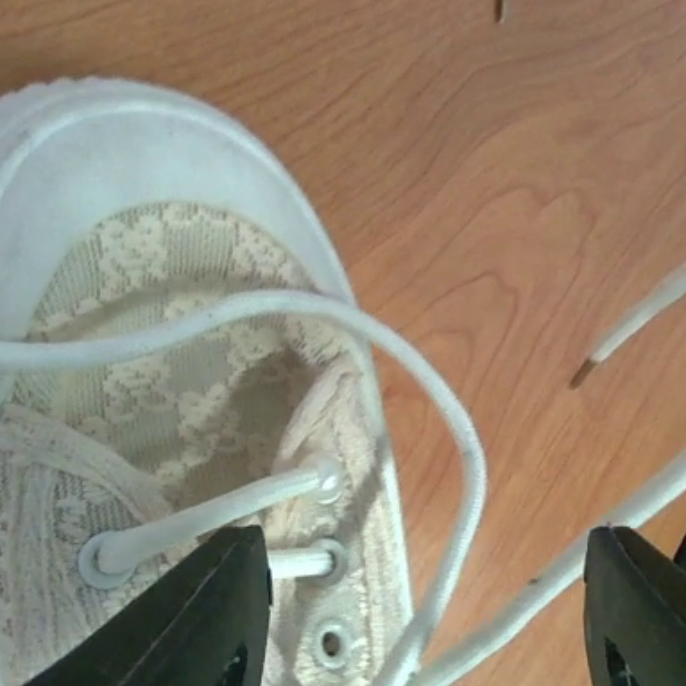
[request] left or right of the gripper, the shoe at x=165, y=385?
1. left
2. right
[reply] 1. left
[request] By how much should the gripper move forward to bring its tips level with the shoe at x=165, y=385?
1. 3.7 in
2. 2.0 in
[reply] 2. 2.0 in
